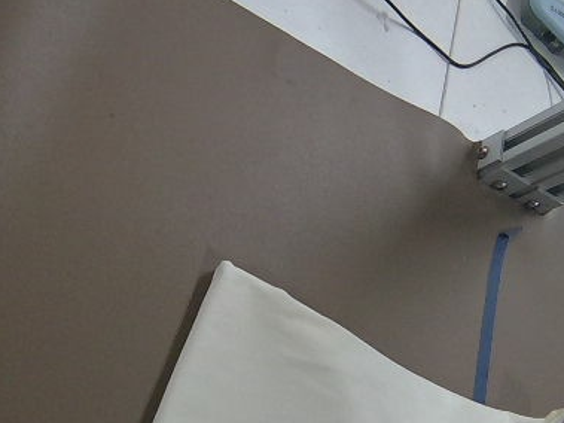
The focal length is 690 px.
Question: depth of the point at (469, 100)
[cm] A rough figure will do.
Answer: It's 69 cm away.

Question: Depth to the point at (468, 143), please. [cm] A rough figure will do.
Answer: Somewhere near 51 cm.

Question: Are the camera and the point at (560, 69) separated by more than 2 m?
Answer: Nope

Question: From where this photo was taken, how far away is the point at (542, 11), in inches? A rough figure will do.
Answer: About 30 in from the camera.

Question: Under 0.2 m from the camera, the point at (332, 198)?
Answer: Nope

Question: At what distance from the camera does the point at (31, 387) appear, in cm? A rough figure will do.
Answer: Around 31 cm.

